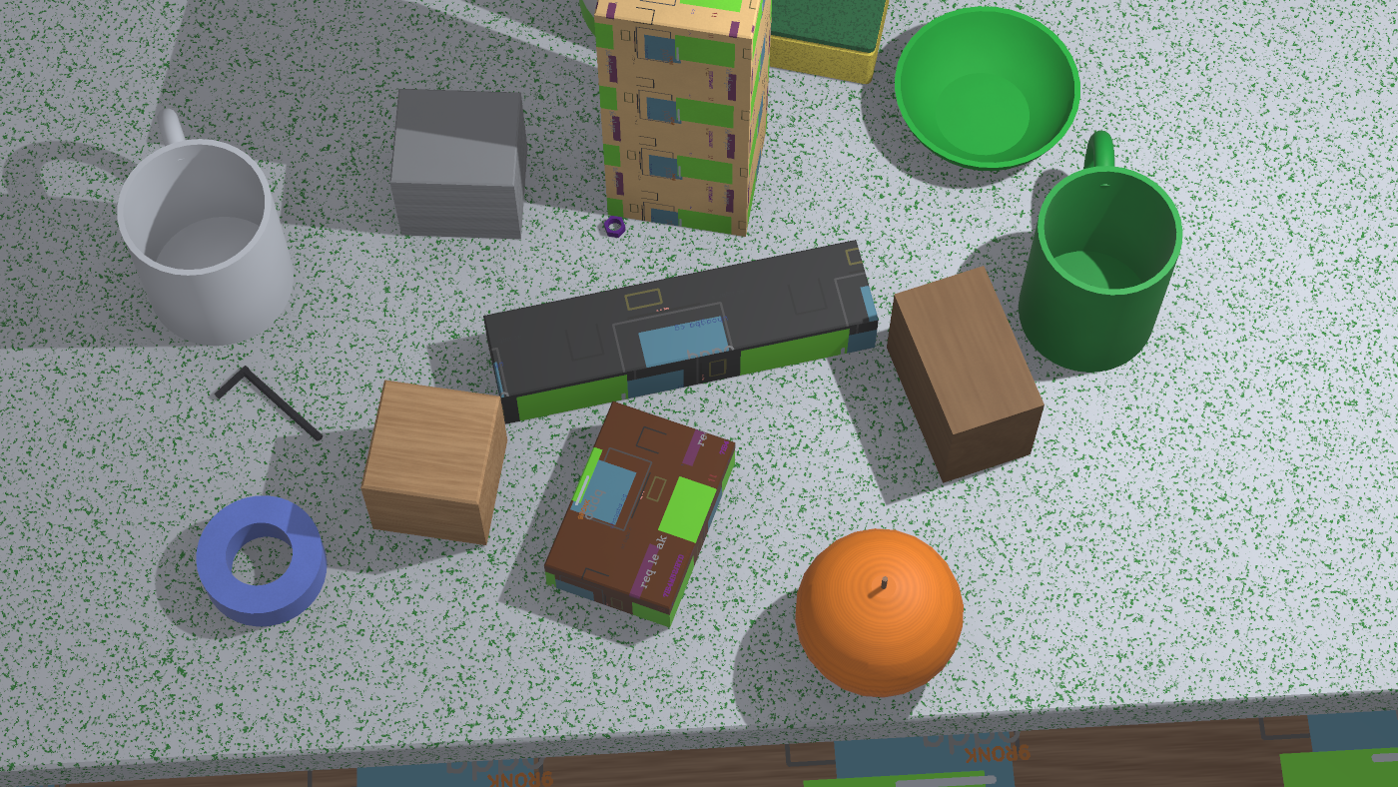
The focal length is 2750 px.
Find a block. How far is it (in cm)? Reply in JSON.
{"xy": [434, 462], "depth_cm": 129.1}
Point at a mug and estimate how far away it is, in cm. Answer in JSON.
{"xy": [1100, 250], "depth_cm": 139.1}
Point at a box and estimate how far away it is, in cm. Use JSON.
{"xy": [459, 163], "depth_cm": 135.3}
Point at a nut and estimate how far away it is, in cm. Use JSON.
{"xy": [613, 221], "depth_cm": 140.3}
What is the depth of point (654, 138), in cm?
132.4
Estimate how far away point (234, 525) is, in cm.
131.9
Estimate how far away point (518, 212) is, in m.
1.381
